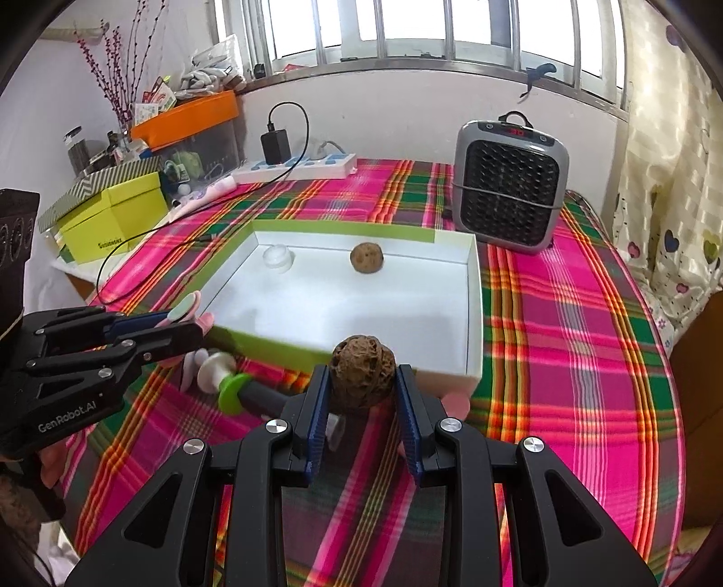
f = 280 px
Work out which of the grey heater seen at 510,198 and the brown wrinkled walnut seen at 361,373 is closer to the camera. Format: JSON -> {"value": "brown wrinkled walnut"}
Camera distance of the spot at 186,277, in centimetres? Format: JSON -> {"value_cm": 28.9}
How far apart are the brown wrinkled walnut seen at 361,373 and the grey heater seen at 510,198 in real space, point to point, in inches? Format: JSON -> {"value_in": 8.9}
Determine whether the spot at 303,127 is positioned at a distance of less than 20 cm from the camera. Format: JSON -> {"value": false}
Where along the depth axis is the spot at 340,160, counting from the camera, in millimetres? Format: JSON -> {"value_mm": 442}
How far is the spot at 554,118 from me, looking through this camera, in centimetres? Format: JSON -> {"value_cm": 36.7}
